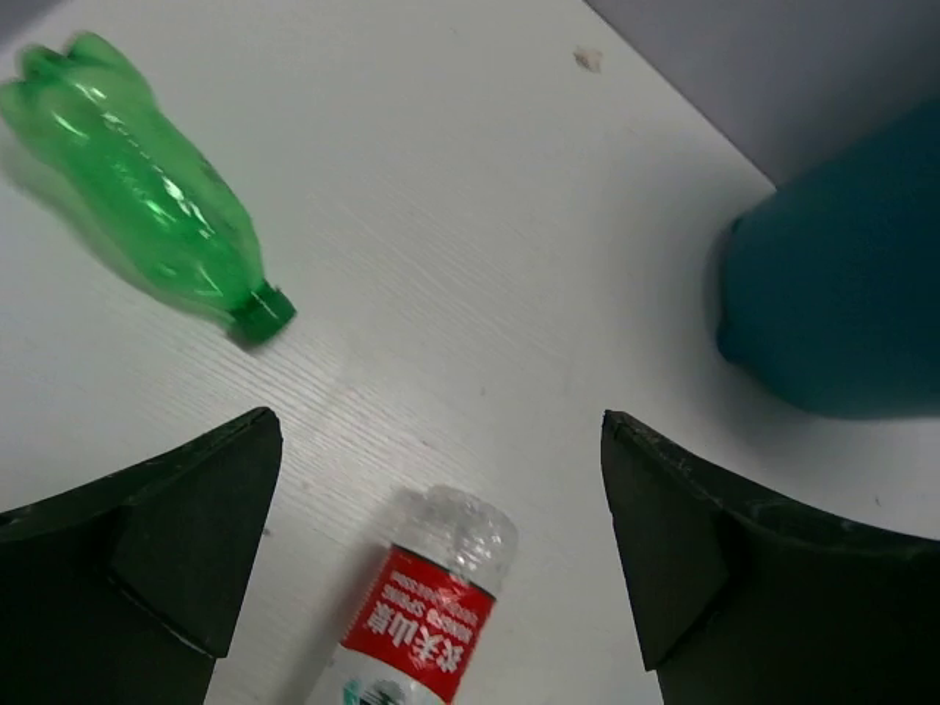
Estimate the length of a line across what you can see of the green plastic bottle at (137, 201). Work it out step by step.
Real size ≈ 6.1 cm
Edge pixels: (104, 231), (197, 151)
Apparent size = √((197 − 104)² + (231 − 151)²) = 123 px
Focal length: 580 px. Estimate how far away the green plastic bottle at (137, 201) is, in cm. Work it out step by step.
Depth = focal length × real size / apparent size = 580 × 6.1 / 123 = 28.8 cm
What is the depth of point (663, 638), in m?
0.10
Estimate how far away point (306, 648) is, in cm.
29.6
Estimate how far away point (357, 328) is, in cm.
34.4
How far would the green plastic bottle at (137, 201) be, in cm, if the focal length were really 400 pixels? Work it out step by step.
Depth = focal length × real size / apparent size = 400 × 6.1 / 123 = 19.8 cm
